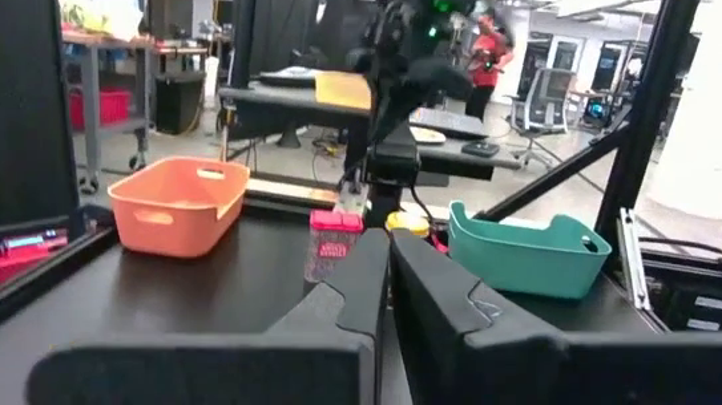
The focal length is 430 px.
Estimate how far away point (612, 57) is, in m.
4.03
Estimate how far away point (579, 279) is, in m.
0.56
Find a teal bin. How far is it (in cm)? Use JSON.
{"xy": [533, 260], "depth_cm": 54.9}
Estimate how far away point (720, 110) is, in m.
3.21
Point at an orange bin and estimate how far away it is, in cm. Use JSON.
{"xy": [184, 181], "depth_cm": 71.7}
